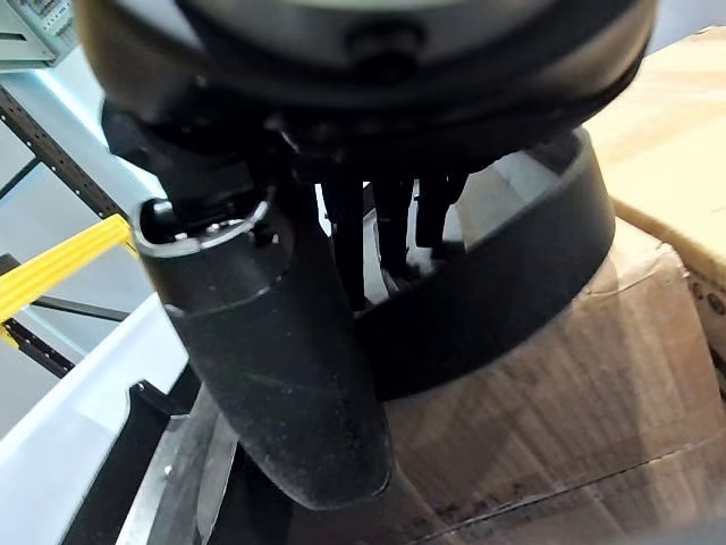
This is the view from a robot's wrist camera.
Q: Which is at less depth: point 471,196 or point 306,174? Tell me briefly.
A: Of point 471,196 and point 306,174, the lower depth value goes to point 306,174.
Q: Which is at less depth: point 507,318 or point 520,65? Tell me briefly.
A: Of point 507,318 and point 520,65, the lower depth value goes to point 520,65.
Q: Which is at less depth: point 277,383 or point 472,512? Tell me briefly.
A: Of point 277,383 and point 472,512, the lower depth value goes to point 277,383.
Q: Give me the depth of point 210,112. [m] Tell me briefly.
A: Along the camera's viewing axis, point 210,112 is 0.053 meters out.
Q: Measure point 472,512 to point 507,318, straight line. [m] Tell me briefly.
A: Point 472,512 and point 507,318 sit about 0.116 meters from each other.
